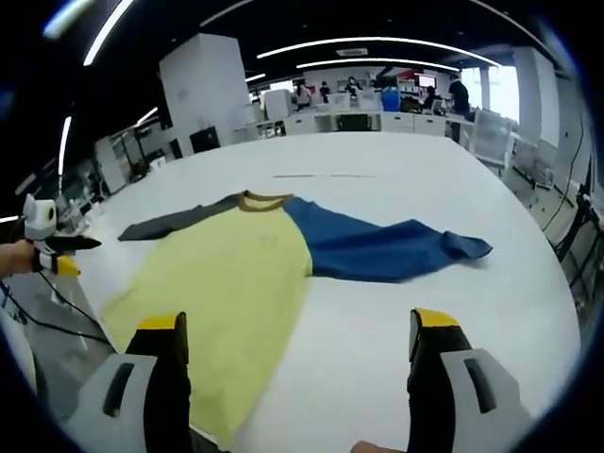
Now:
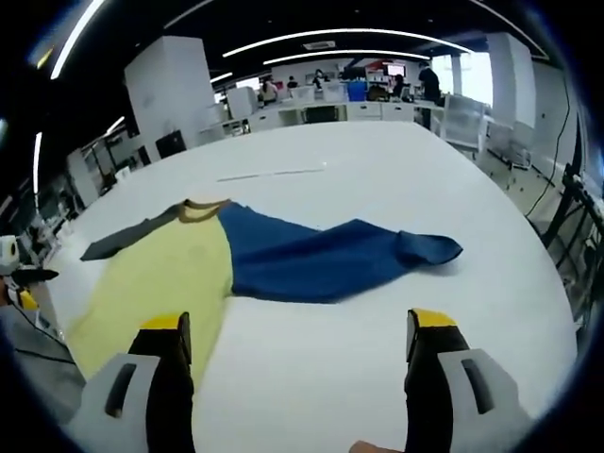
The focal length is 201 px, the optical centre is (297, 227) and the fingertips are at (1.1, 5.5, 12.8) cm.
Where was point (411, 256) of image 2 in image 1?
[455, 249]
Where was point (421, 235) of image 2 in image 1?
[461, 236]
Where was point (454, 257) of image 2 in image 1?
[486, 253]
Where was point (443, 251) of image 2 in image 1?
[478, 248]
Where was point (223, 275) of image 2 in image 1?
[300, 258]
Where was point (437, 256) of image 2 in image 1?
[474, 252]
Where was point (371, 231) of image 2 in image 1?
[423, 230]
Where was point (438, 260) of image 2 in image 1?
[475, 255]
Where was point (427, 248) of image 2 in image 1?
[467, 245]
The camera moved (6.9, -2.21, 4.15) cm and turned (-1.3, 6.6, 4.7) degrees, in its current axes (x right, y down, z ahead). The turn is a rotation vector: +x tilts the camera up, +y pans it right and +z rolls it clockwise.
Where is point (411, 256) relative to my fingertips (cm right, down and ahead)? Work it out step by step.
Match in image 1: (455, 249)
Lens distortion: noticeable, but triangulation still works here
Without the rotation = (455, 249) rotated by (1.3, -6.6, -4.7) degrees = (421, 232)
Shift in y = 232 − 256 = -24 px
Pixels from centre = 232 − 227 = 5 px
Depth = (focal length × move down − pixels from centre × move ahead) ÷ shift = (201 × (-2.21) − 5 × 4.15) ÷ (-24) = (-444.21 − 20.75) ÷ (-24) = -464.96 ÷ (-24) = 19.4 cm
Right of the camera ≈ 12.5 cm
Down from the camera ≈ 3.2 cm
From the fingertips = (right, down, depth) − fingertips = (12.5, 3.2, 19.4) − (1.1, 5.5, 12.8) = (11.4, -2.3, 6.6) cm
Is that point where the fingertips would close? no
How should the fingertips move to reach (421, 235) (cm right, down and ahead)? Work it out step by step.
Match in image 1: (461, 236)
Lens distortion: too large to triangulate
Estimated depth ≈ 22.1 cm
Right of the camera ≈ 15.8 cm
Down from the camera ≈ 1.1 cm
From the fingertips = (right, down, depth) − fingertips = (15.8, 1.1, 22.1) − (1.1, 5.5, 12.8) = (14.7, -4.4, 9.3) cm
Is that point where the fingertips would close? no
